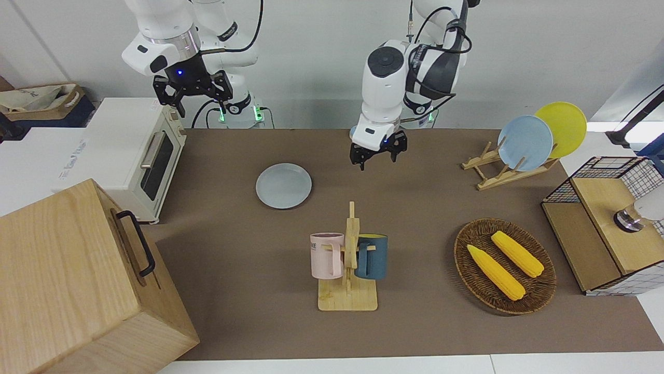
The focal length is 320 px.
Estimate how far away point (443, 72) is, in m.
0.635
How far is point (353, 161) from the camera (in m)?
0.841
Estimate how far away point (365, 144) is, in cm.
70.7
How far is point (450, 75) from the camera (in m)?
0.641
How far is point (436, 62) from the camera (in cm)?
63.9
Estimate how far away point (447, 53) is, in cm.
64.8
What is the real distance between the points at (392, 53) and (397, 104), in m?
0.104
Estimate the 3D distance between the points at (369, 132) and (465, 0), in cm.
36.3
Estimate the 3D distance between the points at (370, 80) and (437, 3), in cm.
28.3
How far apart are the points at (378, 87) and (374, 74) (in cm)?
2.6
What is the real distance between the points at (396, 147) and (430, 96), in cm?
21.4
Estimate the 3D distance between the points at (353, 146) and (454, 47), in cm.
31.5
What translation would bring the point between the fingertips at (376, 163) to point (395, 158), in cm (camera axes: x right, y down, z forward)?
4.8, -1.3, -1.8
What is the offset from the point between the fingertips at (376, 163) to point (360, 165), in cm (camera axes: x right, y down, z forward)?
-5.0, 0.8, -2.5
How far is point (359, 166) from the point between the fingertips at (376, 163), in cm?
6.0
